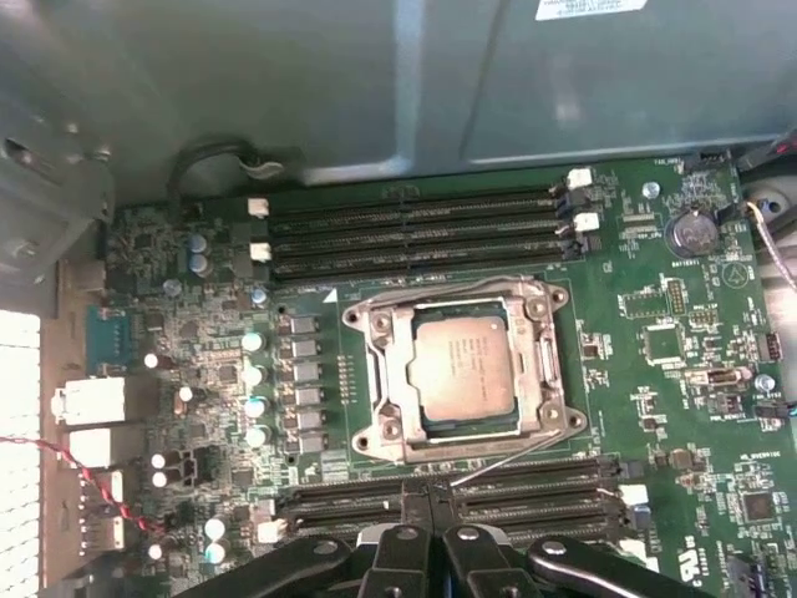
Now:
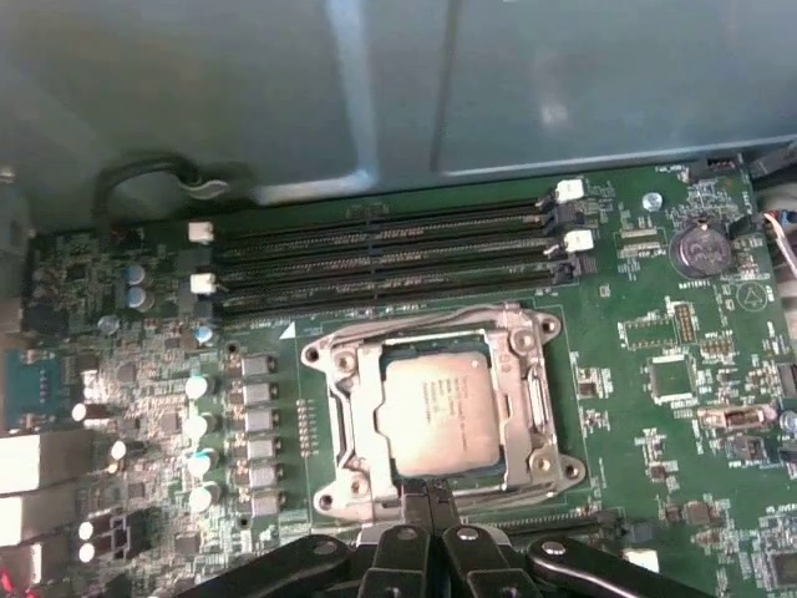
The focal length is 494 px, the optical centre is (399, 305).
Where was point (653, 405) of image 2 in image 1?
[646, 366]
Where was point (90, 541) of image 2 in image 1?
[162, 470]
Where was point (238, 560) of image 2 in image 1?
[285, 492]
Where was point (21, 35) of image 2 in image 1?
[153, 41]
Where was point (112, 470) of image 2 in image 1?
[177, 412]
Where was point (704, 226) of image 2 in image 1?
[695, 212]
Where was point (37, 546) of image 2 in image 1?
[118, 472]
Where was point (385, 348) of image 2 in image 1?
[416, 311]
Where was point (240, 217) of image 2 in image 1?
[289, 195]
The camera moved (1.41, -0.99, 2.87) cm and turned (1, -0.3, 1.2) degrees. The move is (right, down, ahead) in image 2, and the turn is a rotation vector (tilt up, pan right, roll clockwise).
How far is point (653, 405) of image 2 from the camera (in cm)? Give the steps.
Same point in image 1: (646, 366)
Lens distortion: small
With the camera's turn undone = (646, 366) rotated by (-1, 0.3, -1.2) degrees = (651, 370)
Shift in y = 370 - 405 = -35 px
Pixels from centre = 370 - 305 = 65 px
Depth = (focal length × move down - pixels from centre × move ahead) / shift = (494 × (-0.99) - 65 × 2.87) / (-35) = (-489.06 - 186.55) / (-35) = -675.61 / (-35) = 19.3 cm
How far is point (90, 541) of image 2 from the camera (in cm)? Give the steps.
Same point in image 1: (162, 470)
Lens distortion: small
With the camera's turn undone = (162, 470) rotated by (-1, 0.3, -1.2) degrees = (167, 484)
Shift in x = 167 - 90 = 77 px
Pixels from centre = 167 - 399 = -232 px
Depth = (focal length × move right - pixels from centre × move ahead) / shift = (494 × 1.41 - (-232) × 2.87) / 77 = (696.54 - (-665.84)) / 77 = 1362.38 / 77 = 17.7 cm
